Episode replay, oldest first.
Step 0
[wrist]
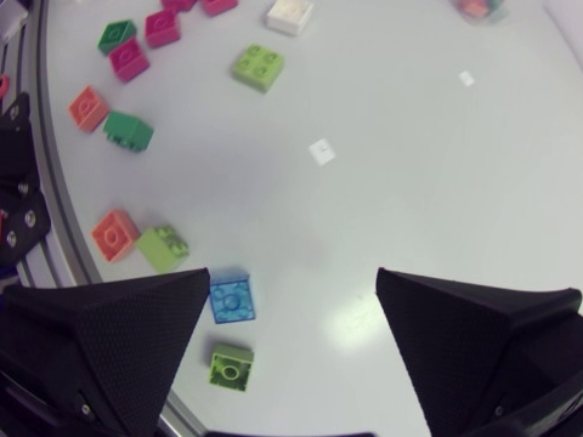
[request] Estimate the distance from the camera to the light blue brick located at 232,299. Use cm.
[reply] 19.5 cm
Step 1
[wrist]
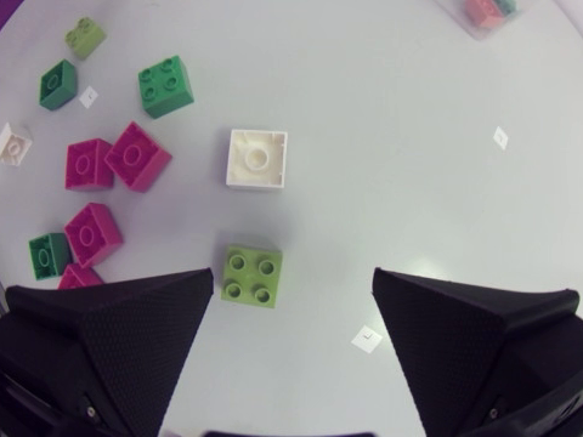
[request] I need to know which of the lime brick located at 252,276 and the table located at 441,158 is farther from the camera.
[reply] The table
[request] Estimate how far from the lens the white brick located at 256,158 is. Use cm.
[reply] 15.0 cm
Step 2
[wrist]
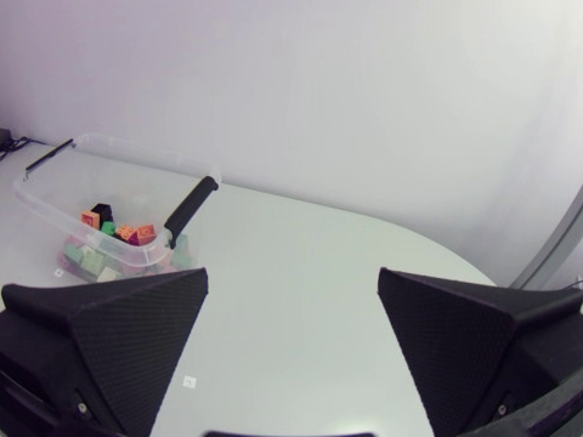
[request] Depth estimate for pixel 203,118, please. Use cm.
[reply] 56.9 cm
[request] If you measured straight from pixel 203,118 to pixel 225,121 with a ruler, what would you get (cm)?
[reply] 5.2 cm
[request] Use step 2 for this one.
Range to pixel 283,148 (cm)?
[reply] 60.1 cm
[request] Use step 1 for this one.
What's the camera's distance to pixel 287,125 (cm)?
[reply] 17.1 cm
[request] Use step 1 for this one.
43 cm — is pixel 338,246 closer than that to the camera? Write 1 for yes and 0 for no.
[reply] 1
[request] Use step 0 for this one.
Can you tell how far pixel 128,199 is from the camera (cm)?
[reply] 20.8 cm
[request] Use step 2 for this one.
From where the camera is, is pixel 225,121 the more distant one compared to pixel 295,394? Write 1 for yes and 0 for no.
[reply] 1
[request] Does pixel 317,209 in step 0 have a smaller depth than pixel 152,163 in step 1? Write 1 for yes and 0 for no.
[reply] 0
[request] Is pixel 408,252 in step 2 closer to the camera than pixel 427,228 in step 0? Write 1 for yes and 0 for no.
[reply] 0
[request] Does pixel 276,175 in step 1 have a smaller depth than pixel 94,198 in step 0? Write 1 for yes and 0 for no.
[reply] 1
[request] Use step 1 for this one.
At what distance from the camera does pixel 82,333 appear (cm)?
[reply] 3.5 cm
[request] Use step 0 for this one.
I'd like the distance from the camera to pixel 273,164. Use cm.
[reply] 21.7 cm
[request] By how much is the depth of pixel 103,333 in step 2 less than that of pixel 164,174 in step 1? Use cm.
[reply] 12.3 cm
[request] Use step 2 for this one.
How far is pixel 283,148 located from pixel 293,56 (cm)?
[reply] 20.6 cm
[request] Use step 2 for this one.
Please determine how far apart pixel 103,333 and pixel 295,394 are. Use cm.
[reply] 34.1 cm
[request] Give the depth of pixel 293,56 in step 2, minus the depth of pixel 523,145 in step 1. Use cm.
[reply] 29.7 cm
